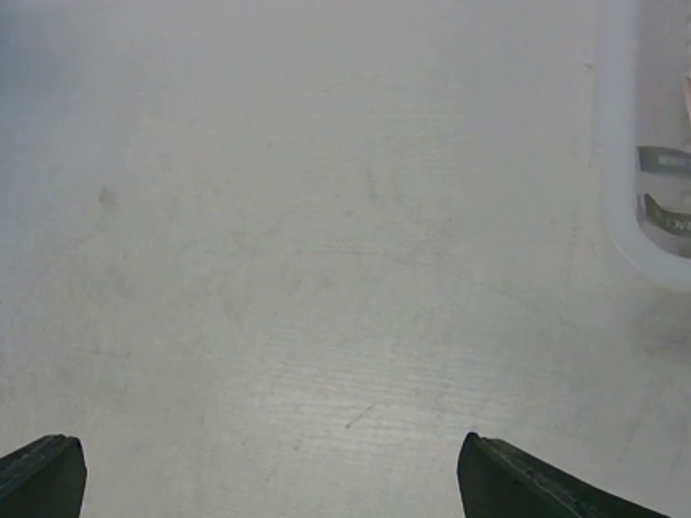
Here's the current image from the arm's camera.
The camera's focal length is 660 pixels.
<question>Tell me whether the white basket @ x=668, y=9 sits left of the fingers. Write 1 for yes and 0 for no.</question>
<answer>0</answer>
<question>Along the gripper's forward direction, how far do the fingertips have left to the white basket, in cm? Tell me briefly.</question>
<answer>About 32.6 cm, forward only.</answer>
